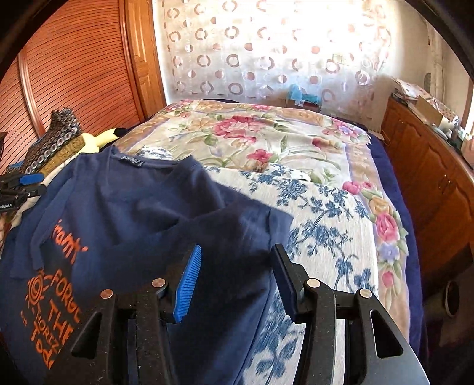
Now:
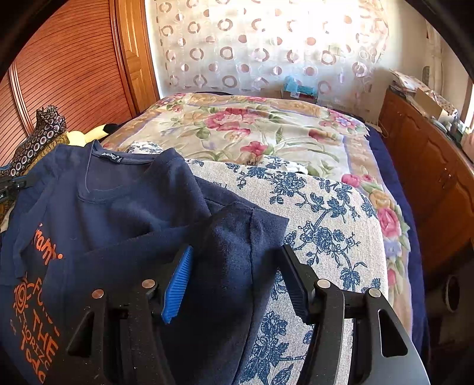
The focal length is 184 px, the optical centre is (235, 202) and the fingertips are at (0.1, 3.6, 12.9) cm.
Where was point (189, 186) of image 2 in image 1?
[209, 189]
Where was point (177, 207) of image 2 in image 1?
[199, 206]
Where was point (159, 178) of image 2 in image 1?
[181, 182]
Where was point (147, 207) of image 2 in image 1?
[172, 206]
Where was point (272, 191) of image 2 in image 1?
[279, 195]
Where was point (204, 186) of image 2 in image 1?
[222, 190]
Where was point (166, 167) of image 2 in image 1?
[188, 172]
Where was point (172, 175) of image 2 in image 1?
[193, 179]
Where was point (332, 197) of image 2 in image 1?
[330, 201]
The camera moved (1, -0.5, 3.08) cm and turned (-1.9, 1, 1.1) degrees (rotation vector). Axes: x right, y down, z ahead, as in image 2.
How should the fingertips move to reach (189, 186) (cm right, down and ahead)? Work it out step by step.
Same point in image 1: (209, 189)
Lens distortion: too large to triangulate
Estimated depth ~ 15.4 cm
Right of the camera ~ -4.0 cm
Down from the camera ~ -1.3 cm
Offset = (right, down, depth) - fingertips = (-4.0, -1.3, 15.4) - (0.1, 3.6, 12.9) = (-4.1, -4.9, 2.5) cm
Between the fingers? no
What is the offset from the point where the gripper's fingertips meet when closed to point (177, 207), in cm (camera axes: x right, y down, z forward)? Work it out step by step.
Same point in image 1: (199, 206)
Lens distortion: too large to triangulate
Estimated depth ~ 14.6 cm
Right of the camera ~ -4.9 cm
Down from the camera ~ 0.4 cm
Offset = (right, down, depth) - fingertips = (-4.9, 0.4, 14.6) - (0.1, 3.6, 12.9) = (-5.0, -3.2, 1.7) cm
Between the fingers? no
